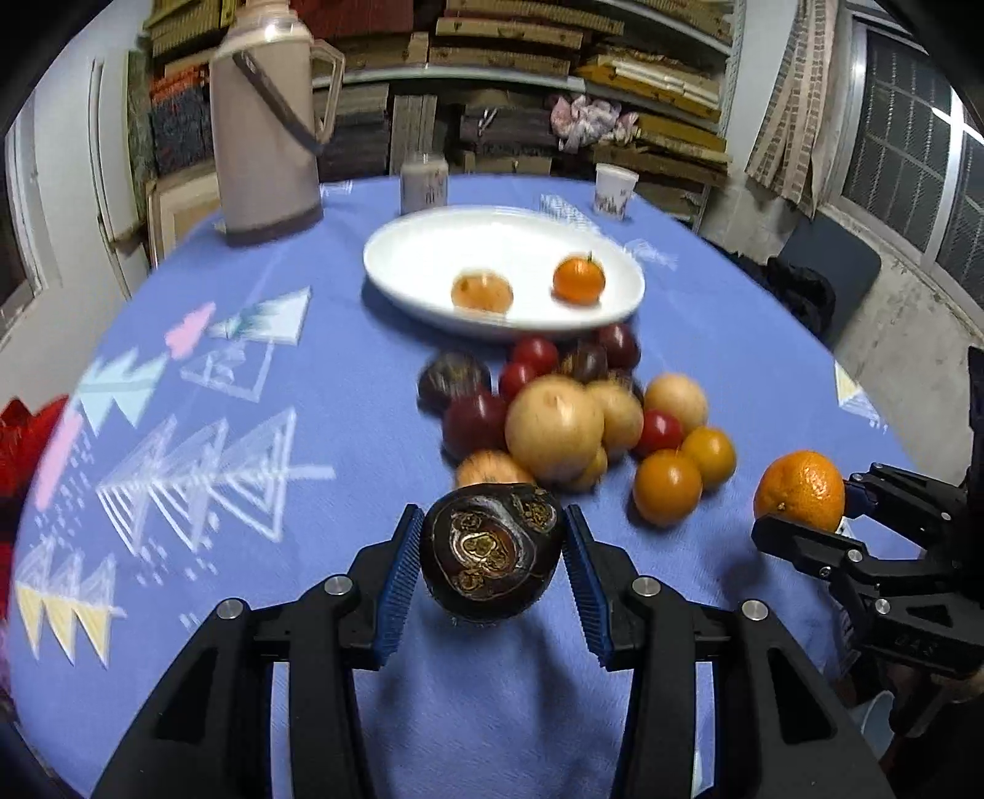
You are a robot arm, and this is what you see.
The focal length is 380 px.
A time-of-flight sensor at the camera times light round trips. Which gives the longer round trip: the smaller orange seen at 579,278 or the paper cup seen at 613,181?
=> The paper cup
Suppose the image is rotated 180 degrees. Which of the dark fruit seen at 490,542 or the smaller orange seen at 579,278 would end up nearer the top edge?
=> The dark fruit
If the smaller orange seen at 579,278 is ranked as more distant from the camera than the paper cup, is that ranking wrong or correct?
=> Wrong
